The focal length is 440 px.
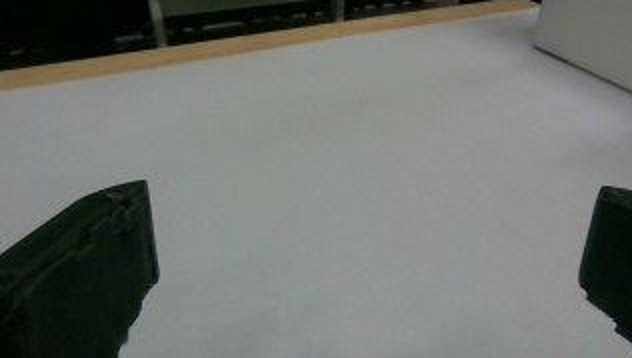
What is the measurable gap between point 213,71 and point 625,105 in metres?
0.37

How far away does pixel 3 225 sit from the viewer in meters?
0.24

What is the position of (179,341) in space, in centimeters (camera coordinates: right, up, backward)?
(-6.0, -7.1, -19.0)

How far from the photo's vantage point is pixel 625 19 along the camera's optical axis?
0.38 meters

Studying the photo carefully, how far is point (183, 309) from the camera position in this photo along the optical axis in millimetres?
203

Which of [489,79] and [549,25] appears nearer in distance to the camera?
[489,79]

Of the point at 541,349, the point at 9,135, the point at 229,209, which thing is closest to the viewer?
the point at 541,349

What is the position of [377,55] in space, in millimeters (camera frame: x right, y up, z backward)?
(63, 128, -448)

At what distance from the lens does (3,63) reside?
165.9 cm

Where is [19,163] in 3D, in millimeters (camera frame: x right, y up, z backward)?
(-194, 10, -287)

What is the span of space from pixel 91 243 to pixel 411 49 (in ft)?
1.46

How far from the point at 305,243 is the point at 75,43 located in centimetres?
172.9

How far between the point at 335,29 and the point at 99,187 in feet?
1.26

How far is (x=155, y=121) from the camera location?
333 millimetres

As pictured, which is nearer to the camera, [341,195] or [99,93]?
[341,195]

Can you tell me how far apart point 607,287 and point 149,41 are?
1986 mm

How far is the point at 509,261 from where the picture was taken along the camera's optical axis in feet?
0.75

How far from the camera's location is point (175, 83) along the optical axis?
0.38 metres

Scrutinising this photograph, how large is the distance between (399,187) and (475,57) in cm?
24.6

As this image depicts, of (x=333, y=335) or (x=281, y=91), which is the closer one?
(x=333, y=335)

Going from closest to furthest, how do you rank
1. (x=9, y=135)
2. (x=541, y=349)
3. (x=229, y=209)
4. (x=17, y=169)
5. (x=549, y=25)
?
1. (x=541, y=349)
2. (x=229, y=209)
3. (x=17, y=169)
4. (x=9, y=135)
5. (x=549, y=25)

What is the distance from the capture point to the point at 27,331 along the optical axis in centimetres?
5.4

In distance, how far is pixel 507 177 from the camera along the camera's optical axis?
28.9 cm
